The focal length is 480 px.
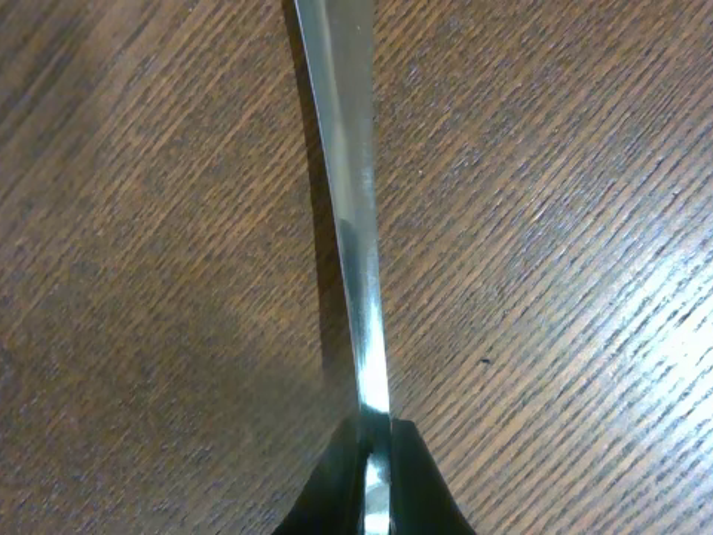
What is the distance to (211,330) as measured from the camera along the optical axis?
10.1 cm

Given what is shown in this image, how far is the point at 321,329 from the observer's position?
0.101 m

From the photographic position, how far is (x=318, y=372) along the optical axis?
101mm

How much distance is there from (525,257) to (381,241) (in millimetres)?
30

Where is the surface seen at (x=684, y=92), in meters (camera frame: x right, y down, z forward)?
(0.066, -0.035, 0.094)

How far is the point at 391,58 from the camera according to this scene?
95 mm

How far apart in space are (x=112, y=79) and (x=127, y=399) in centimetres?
6.5

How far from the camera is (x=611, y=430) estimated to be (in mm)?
101

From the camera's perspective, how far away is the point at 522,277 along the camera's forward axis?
9.9 cm

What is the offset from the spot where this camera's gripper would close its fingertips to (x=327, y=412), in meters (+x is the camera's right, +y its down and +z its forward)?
(-0.009, -0.004, 0.007)

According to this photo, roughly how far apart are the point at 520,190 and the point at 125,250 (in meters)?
0.082

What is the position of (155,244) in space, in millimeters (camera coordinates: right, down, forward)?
(-41, -5, 100)

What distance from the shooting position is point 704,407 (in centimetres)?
10.0

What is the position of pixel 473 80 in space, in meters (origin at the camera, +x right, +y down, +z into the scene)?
(0.023, -0.037, 0.095)

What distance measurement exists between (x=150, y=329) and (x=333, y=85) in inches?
2.45

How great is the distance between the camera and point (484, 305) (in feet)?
0.326

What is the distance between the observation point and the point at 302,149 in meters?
0.097

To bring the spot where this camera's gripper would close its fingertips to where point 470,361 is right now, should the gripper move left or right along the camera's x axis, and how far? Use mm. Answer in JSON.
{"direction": "right", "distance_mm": 21}

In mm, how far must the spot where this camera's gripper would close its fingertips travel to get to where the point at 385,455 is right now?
10

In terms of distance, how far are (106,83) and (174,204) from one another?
2.7cm

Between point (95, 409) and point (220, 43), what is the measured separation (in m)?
0.080
